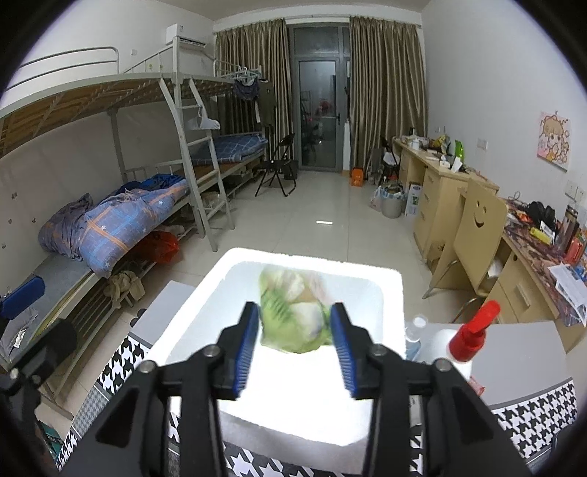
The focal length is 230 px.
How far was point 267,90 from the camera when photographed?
2600mm

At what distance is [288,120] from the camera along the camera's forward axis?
3101mm

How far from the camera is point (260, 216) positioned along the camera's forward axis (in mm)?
2288

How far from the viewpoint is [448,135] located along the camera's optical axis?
1912 mm

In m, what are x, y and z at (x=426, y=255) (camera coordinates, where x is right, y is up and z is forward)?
(1.050, -0.046, 1.564)

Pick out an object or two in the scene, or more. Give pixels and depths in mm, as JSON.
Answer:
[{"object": "white foam box", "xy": [382, 283], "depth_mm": 185}, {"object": "red-capped spray bottle", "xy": [466, 338], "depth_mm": 121}, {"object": "tissue pack", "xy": [294, 312], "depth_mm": 107}]

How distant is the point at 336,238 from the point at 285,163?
4.683 ft

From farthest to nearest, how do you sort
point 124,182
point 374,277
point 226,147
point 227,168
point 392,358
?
point 226,147, point 227,168, point 124,182, point 374,277, point 392,358

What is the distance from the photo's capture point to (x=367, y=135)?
9.538 feet

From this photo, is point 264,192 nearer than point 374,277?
No

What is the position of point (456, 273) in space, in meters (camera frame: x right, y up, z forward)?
(1.074, -0.155, 1.198)

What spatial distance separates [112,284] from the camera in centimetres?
113.8

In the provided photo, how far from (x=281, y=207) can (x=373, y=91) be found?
2.248m

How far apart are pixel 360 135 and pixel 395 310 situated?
341.3 cm

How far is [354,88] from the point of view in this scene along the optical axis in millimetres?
2576

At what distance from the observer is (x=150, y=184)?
4.933ft

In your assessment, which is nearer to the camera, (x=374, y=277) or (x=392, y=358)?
(x=392, y=358)

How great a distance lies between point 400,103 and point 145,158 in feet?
11.467
